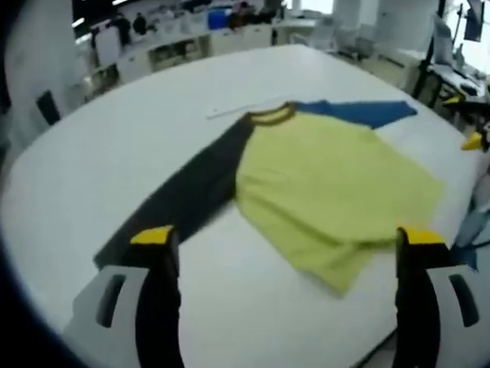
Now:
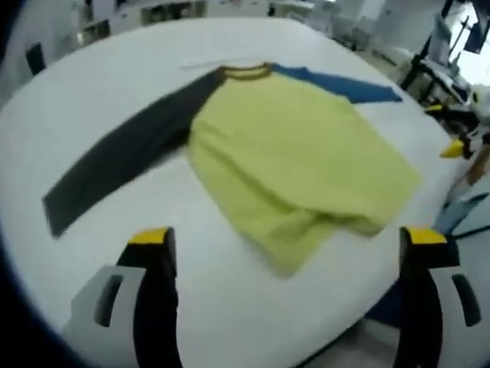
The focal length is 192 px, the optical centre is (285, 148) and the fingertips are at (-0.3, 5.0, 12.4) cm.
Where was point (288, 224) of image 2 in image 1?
[337, 256]
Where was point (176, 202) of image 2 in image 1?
[237, 251]
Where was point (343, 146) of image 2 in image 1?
[372, 176]
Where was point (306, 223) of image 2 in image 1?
[350, 252]
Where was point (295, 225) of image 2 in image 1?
[342, 256]
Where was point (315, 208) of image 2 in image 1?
[355, 238]
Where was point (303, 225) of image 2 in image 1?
[348, 254]
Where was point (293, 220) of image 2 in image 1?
[340, 252]
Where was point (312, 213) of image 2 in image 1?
[354, 244]
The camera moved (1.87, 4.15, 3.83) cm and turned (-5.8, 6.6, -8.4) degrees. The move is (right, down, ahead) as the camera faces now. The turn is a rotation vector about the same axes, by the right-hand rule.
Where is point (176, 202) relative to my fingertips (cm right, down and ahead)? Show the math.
Match in image 1: (237, 251)
Lens distortion: too large to triangulate
Depth by eye ≈ 19.5 cm
Right of the camera ≈ -13.0 cm
Down from the camera ≈ 6.4 cm
Offset = (right, down, depth) − fingertips = (-13.0, 6.4, 19.5) − (-0.3, 5.0, 12.4) = (-12.7, 1.4, 7.1) cm
Between the fingers? no
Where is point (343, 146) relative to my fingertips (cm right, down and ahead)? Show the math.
Match in image 1: (372, 176)
Lens distortion: too large to triangulate
Depth by eye ≈ 32.2 cm
Right of the camera ≈ 9.9 cm
Down from the camera ≈ -0.2 cm
Offset = (right, down, depth) − fingertips = (9.9, -0.2, 32.2) − (-0.3, 5.0, 12.4) = (10.2, -5.2, 19.8) cm
Between the fingers? no
